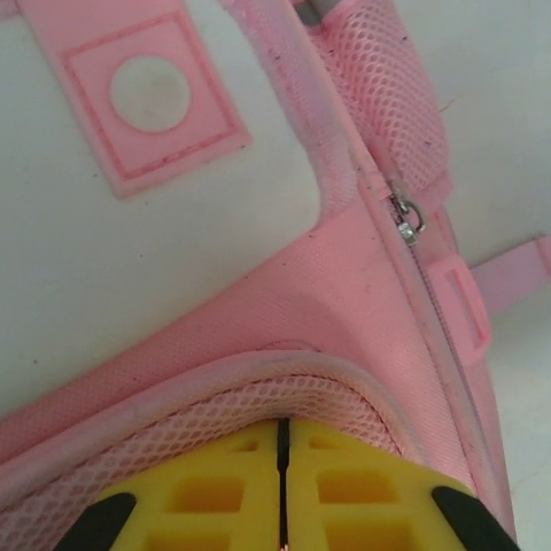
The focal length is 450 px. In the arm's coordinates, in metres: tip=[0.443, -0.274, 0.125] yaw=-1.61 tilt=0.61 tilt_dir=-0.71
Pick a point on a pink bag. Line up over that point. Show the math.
Pink bag: pixel (333, 364)
Where the gripper would land: (187, 365)
Gap right in the image ≈ 0.006 m
Gap up in the image ≈ 0.017 m
Image right, in the arm's axes = (cos(yaw), sin(yaw)) = (cos(-1.61), sin(-1.61)) = (-0.039, -0.999)
Image up, in the arm's axes = (-sin(yaw), cos(yaw)) = (0.999, -0.039)
Move = gap right × image right + gap up × image up = 0.006 × (-0.039, -0.999) + 0.017 × (0.999, -0.039) = (0.017, -0.007) m
Goal = tip + move = (0.443, -0.274) + (0.017, -0.007) = (0.460, -0.281) m
Length of the move = √(0.017² + (-0.007)²) = 0.018 m
Lined up to begin with (within 0.02 m)? 0.018 < 0.02, so yes
